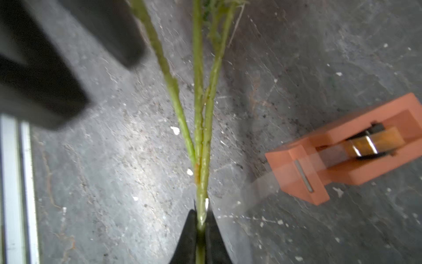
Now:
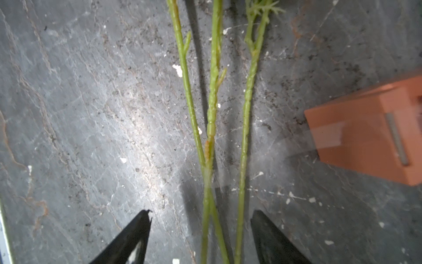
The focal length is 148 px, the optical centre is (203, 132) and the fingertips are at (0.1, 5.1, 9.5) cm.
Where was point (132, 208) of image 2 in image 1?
[141, 238]
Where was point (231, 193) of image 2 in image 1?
[218, 220]
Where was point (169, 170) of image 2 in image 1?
[169, 204]
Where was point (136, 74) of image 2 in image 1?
[145, 134]
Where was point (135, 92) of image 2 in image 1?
[145, 147]
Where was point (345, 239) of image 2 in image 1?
[311, 254]
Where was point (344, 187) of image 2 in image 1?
[303, 210]
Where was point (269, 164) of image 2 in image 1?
[244, 195]
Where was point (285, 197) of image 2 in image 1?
[259, 221]
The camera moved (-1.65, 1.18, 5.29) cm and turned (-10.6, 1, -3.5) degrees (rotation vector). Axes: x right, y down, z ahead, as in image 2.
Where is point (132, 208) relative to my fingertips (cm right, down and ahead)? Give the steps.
In image 1: (141, 238)
Lens distortion: small, but non-square pixels can throw off triangulation
Depth by eye ≈ 13.3 cm
Right of the camera ≈ -6.4 cm
Down from the camera ≈ 6.4 cm
From the fingertips = (right, down, depth) − fingertips = (-6.4, 6.4, 13.3) − (0.1, 5.1, 9.5) = (-6.5, 1.3, 3.8) cm
Between the fingers? no
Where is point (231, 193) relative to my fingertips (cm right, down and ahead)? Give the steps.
In image 1: (218, 220)
Lens distortion: small
Corrected for the turn = (218, 220) rotated by (10.6, -1, 3.5) degrees = (210, 187)
Shift in x = 210 − 231 = -21 px
Pixels from centre = 210 − 203 = 7 px
Depth = (focal length × move right − pixels from centre × move ahead) / shift = (148 × (-1.65) − 7 × 5.29) / (-21) = (-244.2 − 37.03) / (-21) = -281.23 / (-21) = 13.4 cm
Right of the camera ≈ 2.6 cm
Down from the camera ≈ 5.2 cm
From the fingertips = (right, down, depth) − fingertips = (2.6, 5.2, 13.4) − (0.1, 5.1, 9.5) = (2.5, 0.1, 3.9) cm
Between the fingers? no
